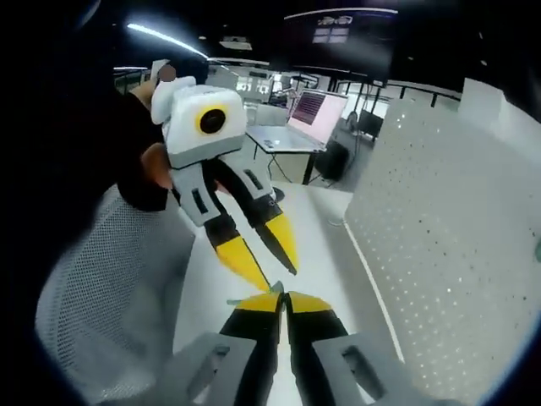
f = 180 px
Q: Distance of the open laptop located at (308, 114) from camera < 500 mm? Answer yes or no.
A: no
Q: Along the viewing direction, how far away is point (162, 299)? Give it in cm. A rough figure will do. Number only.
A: 21
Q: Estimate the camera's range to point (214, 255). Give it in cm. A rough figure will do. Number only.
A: 32
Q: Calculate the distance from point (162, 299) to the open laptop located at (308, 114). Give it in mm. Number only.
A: 841
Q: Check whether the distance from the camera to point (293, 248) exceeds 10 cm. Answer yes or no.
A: yes
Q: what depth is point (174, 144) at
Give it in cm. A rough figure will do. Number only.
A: 12
